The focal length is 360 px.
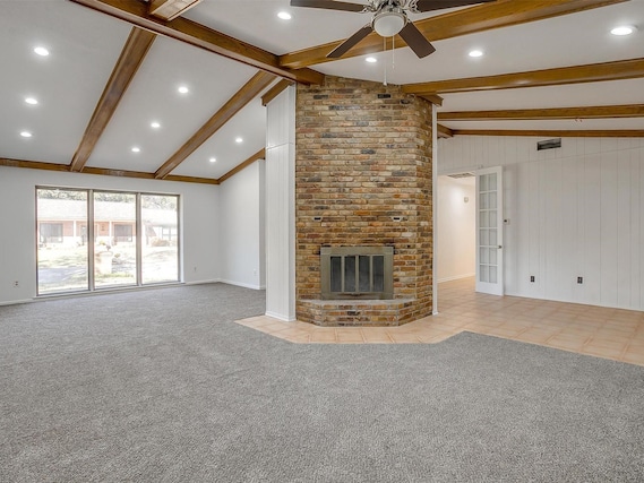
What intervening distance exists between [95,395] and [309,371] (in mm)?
1694

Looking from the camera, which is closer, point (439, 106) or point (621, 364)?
point (621, 364)

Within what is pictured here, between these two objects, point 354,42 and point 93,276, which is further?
point 93,276

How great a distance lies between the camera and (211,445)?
6.85 ft

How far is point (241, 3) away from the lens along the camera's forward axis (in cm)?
318

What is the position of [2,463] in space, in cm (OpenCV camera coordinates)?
(-173, 120, 191)

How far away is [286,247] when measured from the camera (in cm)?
488

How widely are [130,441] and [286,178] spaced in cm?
348

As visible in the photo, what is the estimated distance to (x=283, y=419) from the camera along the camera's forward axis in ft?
7.84

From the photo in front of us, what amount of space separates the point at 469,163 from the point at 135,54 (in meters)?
6.27

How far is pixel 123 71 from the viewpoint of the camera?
413cm

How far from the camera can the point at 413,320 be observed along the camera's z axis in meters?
4.97

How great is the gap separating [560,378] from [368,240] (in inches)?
99.6

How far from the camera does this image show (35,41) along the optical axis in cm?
357

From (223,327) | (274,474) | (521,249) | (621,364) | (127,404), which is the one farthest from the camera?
(521,249)

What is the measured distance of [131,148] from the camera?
6.61 metres

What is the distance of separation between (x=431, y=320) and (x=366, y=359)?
6.10 feet

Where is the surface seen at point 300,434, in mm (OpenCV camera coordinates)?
(-133, 1175, 2205)

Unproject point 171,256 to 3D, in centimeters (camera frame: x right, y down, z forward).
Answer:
(-364, 35, 863)

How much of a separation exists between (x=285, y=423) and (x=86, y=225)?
23.0 ft

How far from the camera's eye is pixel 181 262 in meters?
8.61

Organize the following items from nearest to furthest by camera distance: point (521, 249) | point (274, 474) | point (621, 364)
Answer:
1. point (274, 474)
2. point (621, 364)
3. point (521, 249)

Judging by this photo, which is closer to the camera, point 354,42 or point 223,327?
point 354,42
